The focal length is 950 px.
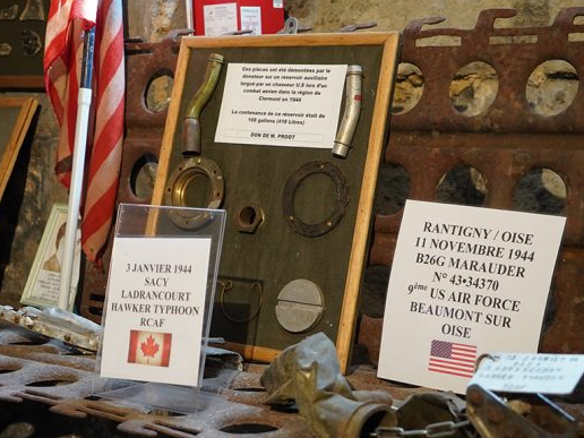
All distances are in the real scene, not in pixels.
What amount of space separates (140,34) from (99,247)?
0.55 meters

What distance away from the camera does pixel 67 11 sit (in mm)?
2177

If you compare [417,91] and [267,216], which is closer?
[267,216]

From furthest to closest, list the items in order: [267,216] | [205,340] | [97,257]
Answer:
1. [97,257]
2. [267,216]
3. [205,340]

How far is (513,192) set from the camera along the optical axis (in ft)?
5.78

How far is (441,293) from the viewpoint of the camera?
1.72 meters

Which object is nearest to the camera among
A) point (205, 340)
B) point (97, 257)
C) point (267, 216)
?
point (205, 340)

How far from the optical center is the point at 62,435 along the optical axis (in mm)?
2382

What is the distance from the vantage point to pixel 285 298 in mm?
1841

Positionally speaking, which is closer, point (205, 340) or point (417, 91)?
point (205, 340)

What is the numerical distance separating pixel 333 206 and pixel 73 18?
0.80 meters

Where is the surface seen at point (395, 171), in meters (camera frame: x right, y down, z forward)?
(0.26, -0.12, 2.39)

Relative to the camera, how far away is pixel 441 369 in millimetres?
1695

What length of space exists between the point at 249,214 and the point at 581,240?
644 millimetres

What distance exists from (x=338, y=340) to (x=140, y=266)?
398 millimetres

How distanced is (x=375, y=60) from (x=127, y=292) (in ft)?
2.18

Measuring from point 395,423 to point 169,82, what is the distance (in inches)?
53.1

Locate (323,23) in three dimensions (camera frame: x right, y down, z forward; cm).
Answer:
(9, -54, 265)

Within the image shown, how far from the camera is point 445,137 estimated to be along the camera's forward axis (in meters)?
1.87

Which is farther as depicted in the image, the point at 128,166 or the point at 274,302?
the point at 128,166

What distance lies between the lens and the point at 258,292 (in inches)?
73.7

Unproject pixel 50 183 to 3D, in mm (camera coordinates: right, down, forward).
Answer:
(-642, -93, 2514)

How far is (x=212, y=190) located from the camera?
195cm
